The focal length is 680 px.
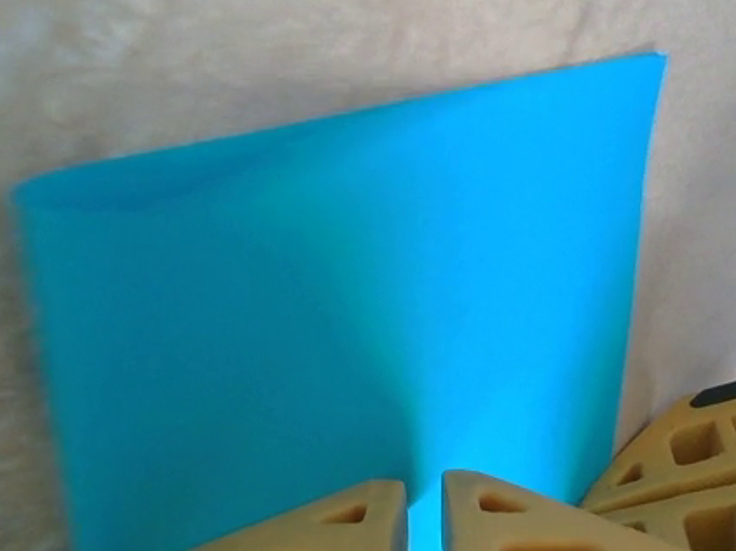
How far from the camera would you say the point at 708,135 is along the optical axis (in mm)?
125

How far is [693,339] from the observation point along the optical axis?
0.488ft

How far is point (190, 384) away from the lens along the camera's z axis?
0.220 feet

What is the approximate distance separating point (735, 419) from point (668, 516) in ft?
0.09

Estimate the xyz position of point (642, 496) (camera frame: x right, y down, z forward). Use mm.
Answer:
(53, 42, 128)

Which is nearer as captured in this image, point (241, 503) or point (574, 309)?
point (241, 503)

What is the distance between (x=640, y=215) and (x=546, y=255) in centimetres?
2.7

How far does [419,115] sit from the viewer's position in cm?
7.5

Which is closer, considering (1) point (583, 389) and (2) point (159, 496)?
(2) point (159, 496)

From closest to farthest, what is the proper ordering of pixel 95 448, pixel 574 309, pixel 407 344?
pixel 95 448 → pixel 407 344 → pixel 574 309

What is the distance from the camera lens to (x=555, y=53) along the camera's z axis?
89 mm

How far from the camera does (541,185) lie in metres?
0.09

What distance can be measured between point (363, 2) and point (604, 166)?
0.173 ft

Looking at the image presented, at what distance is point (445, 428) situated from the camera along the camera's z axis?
3.81 inches

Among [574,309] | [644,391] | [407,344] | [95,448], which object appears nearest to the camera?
[95,448]

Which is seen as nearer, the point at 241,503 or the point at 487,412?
the point at 241,503

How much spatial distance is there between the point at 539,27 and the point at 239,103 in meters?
0.04

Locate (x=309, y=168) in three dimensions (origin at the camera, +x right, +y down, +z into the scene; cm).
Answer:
(-0.6, -1.1, 6.8)

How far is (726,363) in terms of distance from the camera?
16.8 centimetres

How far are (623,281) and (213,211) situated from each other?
8.2 cm

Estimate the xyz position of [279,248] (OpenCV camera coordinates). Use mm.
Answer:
(-9, -3, 69)

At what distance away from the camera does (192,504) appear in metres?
0.07

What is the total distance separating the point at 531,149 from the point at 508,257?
0.01 m
